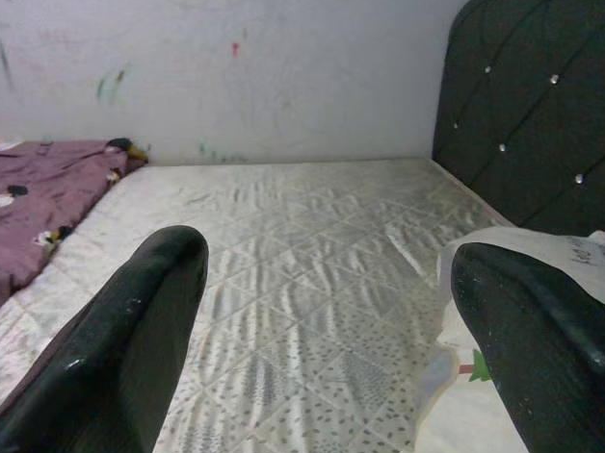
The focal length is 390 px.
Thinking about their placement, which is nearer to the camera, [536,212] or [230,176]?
[536,212]

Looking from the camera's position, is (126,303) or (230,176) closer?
(126,303)

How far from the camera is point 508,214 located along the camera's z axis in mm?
1006

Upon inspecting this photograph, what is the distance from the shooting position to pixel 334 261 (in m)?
0.850

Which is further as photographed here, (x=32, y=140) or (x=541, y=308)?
(x=32, y=140)

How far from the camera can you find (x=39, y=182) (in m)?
1.160

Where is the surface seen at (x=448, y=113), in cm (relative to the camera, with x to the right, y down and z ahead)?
(48.3, -37.6, 129.5)

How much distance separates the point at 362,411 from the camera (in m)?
0.518

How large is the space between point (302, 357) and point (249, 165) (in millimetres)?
911

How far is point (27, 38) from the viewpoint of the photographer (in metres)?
1.218

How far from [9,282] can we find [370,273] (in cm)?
69.9

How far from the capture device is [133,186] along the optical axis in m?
1.225

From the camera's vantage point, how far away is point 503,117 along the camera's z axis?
1004 millimetres

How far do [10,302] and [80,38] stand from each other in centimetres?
89.3

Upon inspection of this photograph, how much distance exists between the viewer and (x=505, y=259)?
0.084 m

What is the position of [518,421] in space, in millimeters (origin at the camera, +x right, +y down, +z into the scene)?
(43, 39, 77)

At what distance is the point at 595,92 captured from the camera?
2.408ft

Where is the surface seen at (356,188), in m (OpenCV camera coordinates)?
(0.167, -0.114, 1.202)

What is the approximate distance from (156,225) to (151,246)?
96.1 centimetres

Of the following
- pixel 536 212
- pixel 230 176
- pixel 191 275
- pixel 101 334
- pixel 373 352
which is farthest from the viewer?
pixel 230 176

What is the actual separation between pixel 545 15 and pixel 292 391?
93.1 cm

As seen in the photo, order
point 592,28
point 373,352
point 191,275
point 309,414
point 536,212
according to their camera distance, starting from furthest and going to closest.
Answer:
point 536,212
point 592,28
point 373,352
point 309,414
point 191,275

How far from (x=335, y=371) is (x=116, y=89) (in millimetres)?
1181
